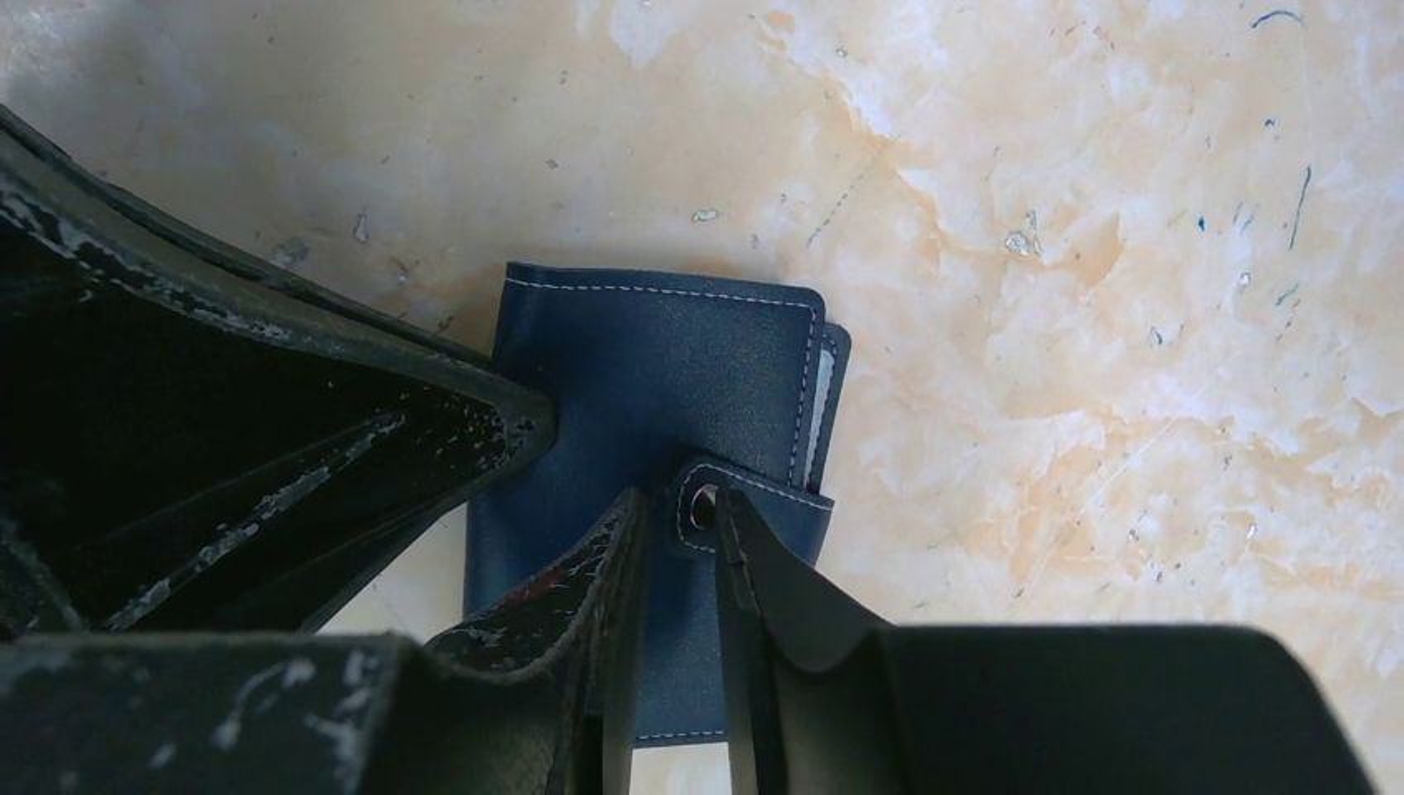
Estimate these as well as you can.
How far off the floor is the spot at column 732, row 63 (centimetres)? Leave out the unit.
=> 0.0
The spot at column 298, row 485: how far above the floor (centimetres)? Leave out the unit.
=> 4.4
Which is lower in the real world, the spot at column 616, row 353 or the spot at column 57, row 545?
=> spot at column 616, row 353
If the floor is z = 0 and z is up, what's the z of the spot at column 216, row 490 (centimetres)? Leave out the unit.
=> 5.1
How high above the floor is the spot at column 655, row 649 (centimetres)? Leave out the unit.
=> 1.7
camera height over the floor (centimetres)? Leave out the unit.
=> 15.9
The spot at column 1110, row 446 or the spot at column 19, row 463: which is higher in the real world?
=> spot at column 19, row 463
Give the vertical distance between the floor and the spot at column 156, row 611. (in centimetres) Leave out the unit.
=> 5.8
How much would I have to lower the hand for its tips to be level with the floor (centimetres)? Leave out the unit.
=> 2.3
